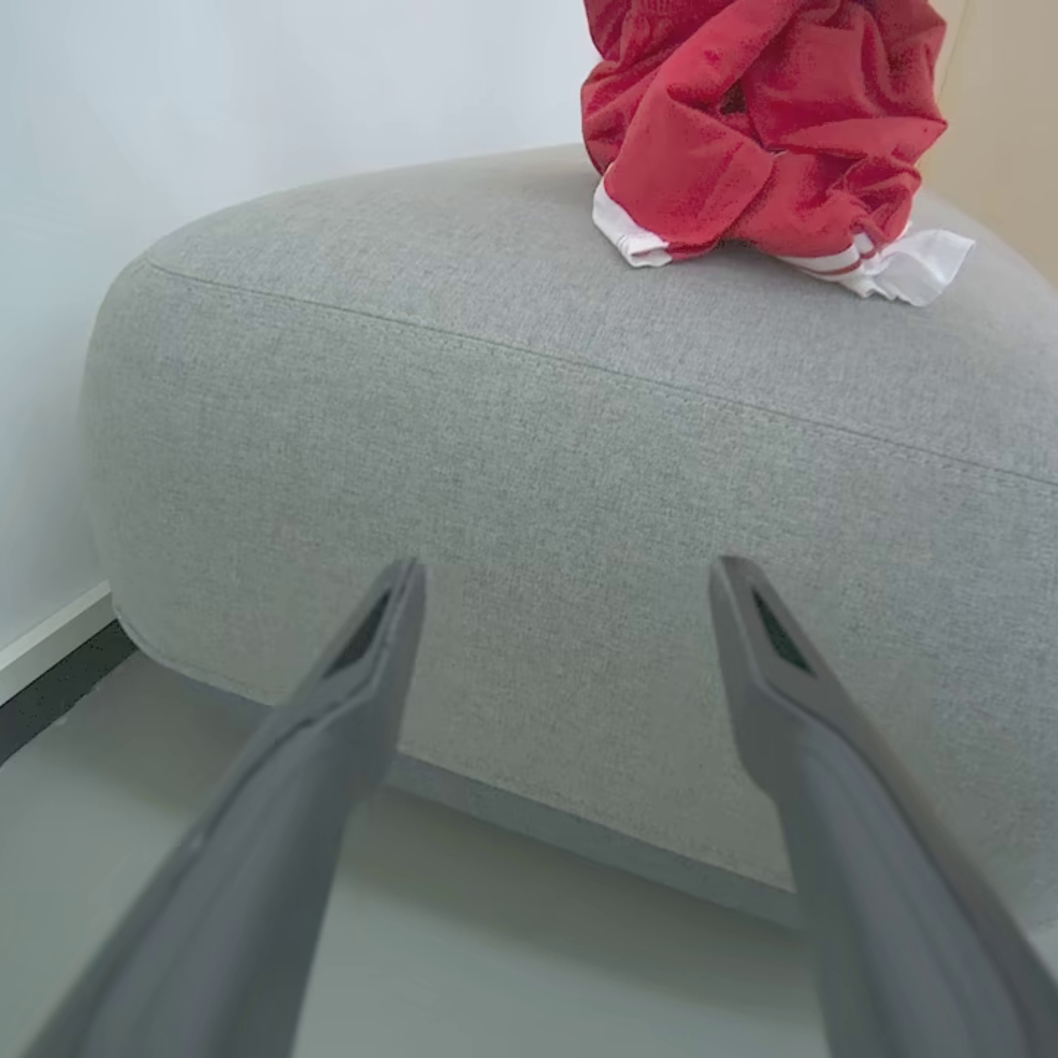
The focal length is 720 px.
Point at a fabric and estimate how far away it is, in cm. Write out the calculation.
Pixel: (763, 119)
Opposite edges: (589, 152), (923, 152)
Span in pixels = 923 − 589 = 334 px
Physical span ≈ 14.9 cm
Distance from the camera = focal length × physical span / span in pixels = 720 × 14.9 / 334 = 32.1 cm
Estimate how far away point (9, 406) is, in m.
0.390
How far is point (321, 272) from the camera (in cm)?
29.6
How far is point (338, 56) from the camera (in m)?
0.568
